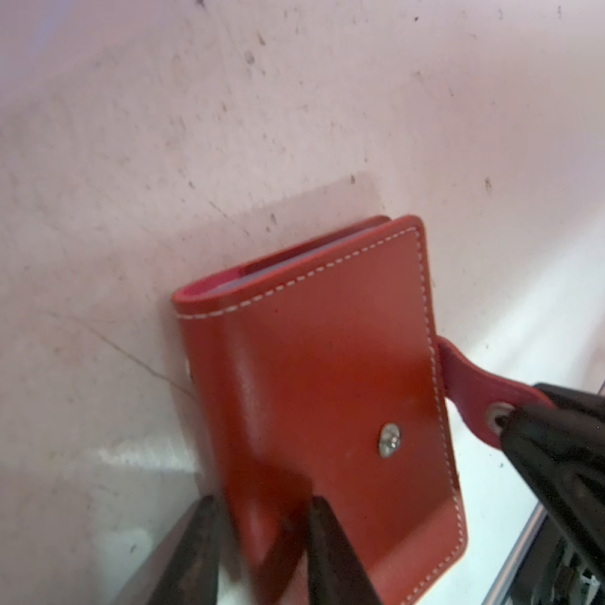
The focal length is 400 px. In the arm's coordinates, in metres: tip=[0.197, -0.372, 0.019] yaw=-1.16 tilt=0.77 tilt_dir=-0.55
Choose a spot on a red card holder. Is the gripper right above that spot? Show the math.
Red card holder: pixel (308, 329)
Spot straight below the gripper: (260, 528)
Error right in the picture ≈ 0.007 m
Error up in the picture ≈ 0.044 m
Picture right, in the arm's axes = (cos(yaw), sin(yaw)) = (cos(-1.16), sin(-1.16)) = (0.399, -0.917)
Picture up, in the arm's axes = (-sin(yaw), cos(yaw)) = (0.917, 0.399)
Move = error right * picture right + error up * picture up = 0.007 * (0.399, -0.917) + 0.044 * (0.917, 0.399) = (0.043, 0.011) m
Goal = tip + move = (0.197, -0.372) + (0.043, 0.011) = (0.240, -0.361) m
Distance to move = sqrt(0.043^2 + 0.011^2) = 0.044 m
Lined up (within 0.02 m)? 0.044 >= 0.02, so no
